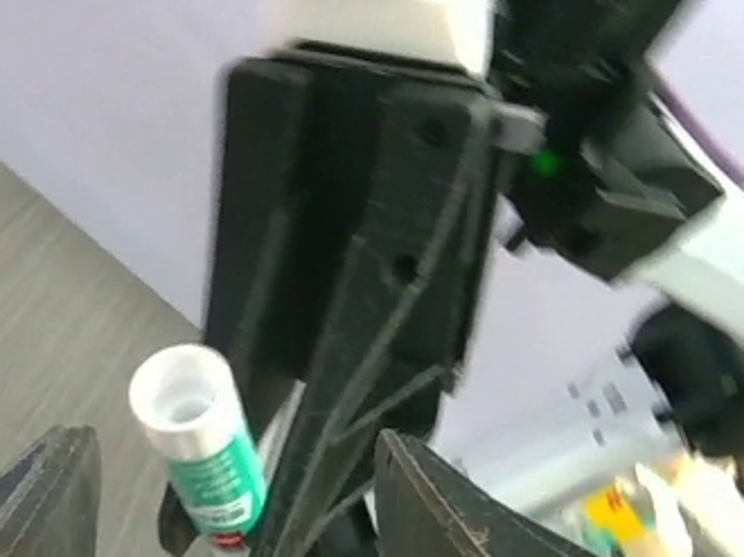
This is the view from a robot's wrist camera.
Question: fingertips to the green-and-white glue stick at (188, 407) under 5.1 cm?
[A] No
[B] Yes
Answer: [B]

